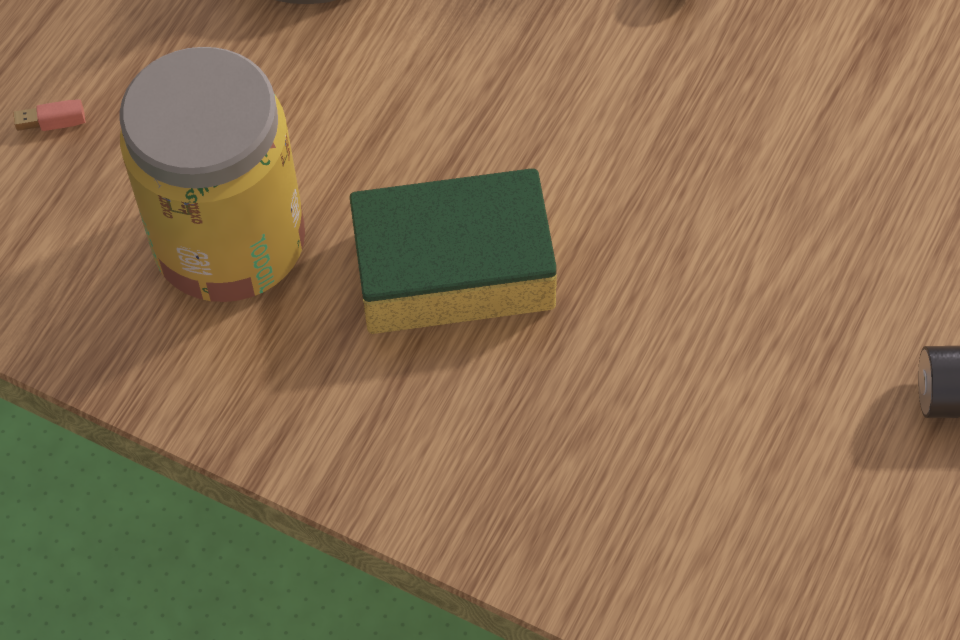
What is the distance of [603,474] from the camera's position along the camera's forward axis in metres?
0.924

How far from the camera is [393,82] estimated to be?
3.401 ft

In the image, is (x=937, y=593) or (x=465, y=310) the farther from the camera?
(x=465, y=310)

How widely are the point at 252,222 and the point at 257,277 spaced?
46mm

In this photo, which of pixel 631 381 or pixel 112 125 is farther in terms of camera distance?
pixel 112 125

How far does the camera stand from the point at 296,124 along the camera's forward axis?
1.025 meters

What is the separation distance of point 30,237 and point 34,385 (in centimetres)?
8.3

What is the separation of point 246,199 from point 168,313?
9.8 cm

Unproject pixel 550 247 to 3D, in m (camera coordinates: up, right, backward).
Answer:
(0.034, 0.033, -0.942)

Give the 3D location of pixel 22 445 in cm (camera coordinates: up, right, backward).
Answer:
(-11.6, -42.4, -187.7)

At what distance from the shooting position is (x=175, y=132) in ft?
2.909

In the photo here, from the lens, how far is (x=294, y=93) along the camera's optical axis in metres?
1.035

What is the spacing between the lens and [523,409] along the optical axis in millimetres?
942

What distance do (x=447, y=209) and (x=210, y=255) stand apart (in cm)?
11.3

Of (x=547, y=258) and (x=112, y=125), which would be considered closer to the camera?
(x=547, y=258)

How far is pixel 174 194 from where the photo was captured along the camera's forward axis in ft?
2.927

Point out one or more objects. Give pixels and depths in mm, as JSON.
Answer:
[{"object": "plug", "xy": [51, 116], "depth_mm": 1016}, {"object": "jar", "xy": [212, 173], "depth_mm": 879}]

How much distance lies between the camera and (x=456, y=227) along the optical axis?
948 mm
